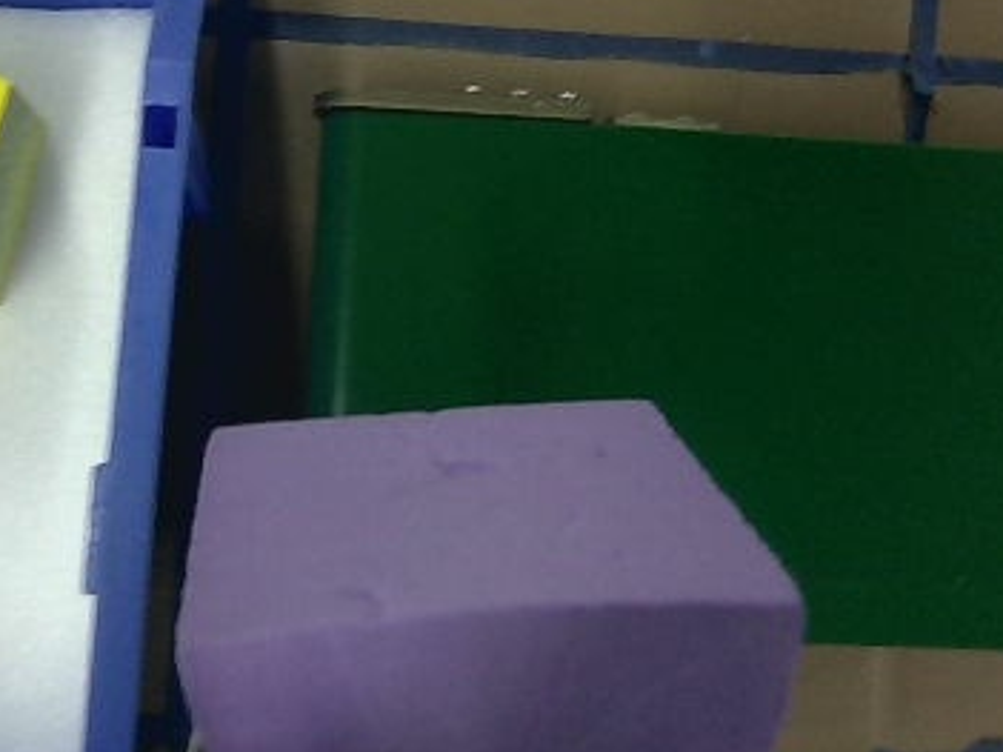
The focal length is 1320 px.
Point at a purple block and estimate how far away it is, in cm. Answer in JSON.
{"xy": [487, 641], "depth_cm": 12.7}
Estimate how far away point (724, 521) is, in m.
0.141
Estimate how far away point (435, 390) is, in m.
0.382
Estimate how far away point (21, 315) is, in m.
0.414
